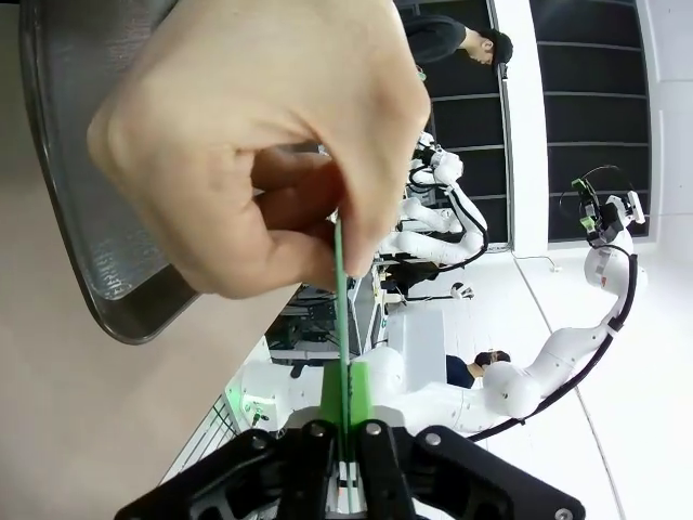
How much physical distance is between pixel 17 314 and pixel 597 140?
661.8 centimetres

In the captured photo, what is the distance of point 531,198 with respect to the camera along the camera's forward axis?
5569mm

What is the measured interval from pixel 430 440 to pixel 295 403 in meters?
0.862

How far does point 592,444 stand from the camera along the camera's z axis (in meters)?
2.508

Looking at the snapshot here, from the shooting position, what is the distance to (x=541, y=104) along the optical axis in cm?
500.2

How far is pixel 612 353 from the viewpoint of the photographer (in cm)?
336.0

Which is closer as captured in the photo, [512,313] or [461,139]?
[512,313]

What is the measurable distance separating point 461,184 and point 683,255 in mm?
3812

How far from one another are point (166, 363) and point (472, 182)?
5.894 meters

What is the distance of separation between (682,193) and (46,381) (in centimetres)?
669.5

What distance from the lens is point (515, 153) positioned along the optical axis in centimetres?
537.2

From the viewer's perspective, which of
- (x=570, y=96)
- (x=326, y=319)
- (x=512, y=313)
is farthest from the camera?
(x=570, y=96)

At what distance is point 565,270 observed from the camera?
205.88 inches

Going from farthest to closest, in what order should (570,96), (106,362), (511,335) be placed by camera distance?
(570,96) > (511,335) > (106,362)

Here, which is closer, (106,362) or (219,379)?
(106,362)

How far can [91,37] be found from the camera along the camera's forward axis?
0.203m

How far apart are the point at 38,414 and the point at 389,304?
2850 mm

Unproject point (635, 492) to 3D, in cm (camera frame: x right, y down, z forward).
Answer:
(213.6, 170.6, 196.0)

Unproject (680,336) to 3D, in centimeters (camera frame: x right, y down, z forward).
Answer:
(375.1, 82.3, 319.9)

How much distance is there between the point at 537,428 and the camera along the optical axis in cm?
282.6

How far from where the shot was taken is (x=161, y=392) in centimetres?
46.7

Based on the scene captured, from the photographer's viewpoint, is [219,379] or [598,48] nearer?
[219,379]

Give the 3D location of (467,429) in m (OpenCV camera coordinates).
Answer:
(0.276, 0.385, 0.823)
